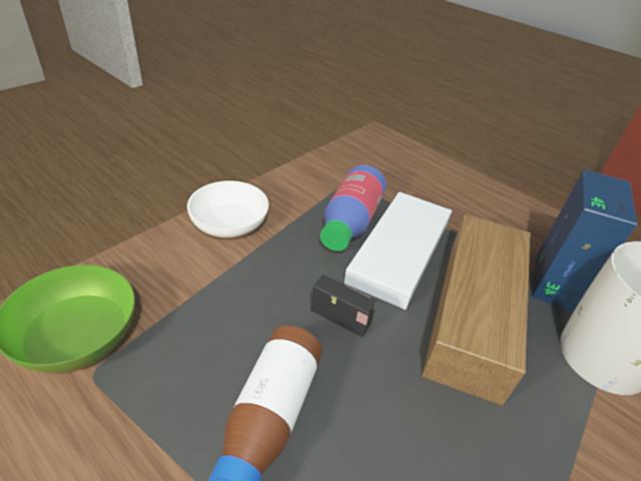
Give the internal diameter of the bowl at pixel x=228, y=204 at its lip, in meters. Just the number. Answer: 0.082
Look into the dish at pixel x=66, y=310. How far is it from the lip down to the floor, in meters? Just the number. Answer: 0.026
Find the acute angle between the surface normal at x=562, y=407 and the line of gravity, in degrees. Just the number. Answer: 0
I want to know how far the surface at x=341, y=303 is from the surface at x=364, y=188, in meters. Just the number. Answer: 0.153
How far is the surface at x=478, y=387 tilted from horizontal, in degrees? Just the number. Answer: 90
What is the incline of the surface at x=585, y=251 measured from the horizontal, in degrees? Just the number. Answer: 90
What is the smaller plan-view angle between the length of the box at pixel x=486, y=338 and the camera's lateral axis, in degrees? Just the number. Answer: 69
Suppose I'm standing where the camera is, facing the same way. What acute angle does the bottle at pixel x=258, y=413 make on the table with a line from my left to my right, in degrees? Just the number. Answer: 71
